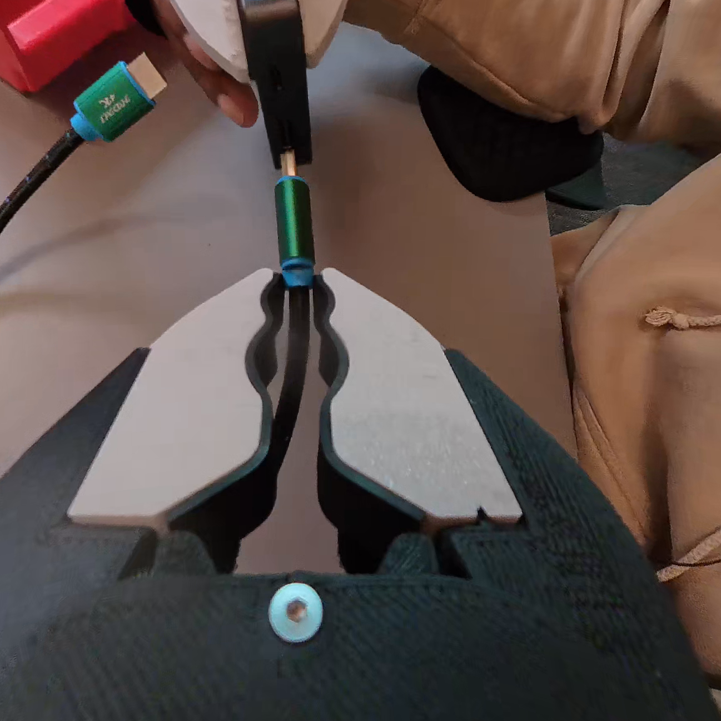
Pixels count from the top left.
Q1. Okay, the spot at pixel (492,527) versus the spot at pixel (358,371): which one's closer to the camera?
A1. The spot at pixel (492,527)

Q2. does the spot at pixel (127,125) exceed 8 cm in distance from the camera
A2. Yep

Q3. What distance is the spot at pixel (710,451) from the camera at?
A3. 30 cm

Q4. Report the depth value at the spot at pixel (489,147).
A4. 34 cm

